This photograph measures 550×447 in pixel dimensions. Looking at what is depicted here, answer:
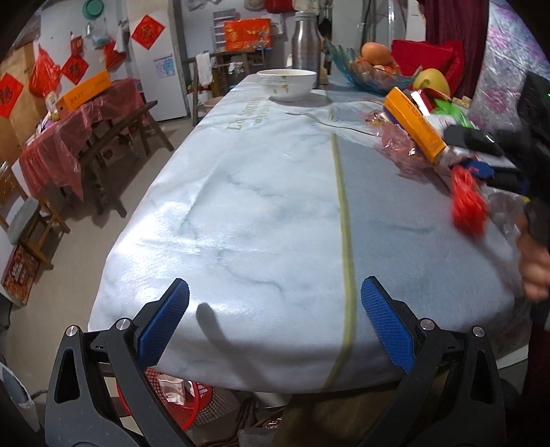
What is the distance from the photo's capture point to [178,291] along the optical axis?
9.8 cm

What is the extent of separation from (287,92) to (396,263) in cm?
33.4

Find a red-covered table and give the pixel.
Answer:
(76, 113)

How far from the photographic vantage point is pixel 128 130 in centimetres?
153.2

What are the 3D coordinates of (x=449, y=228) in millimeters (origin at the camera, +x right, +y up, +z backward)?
(170, -8, -157)

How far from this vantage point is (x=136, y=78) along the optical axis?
170.5 cm

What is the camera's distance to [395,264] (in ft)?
0.448

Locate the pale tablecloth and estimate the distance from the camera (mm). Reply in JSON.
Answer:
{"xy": [261, 206], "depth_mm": 176}

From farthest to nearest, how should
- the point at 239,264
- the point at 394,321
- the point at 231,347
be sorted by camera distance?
the point at 239,264 → the point at 231,347 → the point at 394,321

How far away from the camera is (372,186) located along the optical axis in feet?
0.635

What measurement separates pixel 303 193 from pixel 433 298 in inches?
5.55

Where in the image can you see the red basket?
(186, 406)

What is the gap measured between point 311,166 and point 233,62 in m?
2.037

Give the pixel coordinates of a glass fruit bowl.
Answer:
(375, 74)

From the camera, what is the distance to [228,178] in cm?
20.1

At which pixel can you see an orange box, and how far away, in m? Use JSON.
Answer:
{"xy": [413, 124], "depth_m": 0.183}

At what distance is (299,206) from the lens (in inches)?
6.91

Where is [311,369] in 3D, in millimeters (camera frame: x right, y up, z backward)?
(22, -93, -107)

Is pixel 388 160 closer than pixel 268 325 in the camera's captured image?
No

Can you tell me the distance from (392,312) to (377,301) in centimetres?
1.6

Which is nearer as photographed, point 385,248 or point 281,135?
point 385,248

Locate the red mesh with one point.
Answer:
[466,203]

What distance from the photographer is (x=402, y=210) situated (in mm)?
172
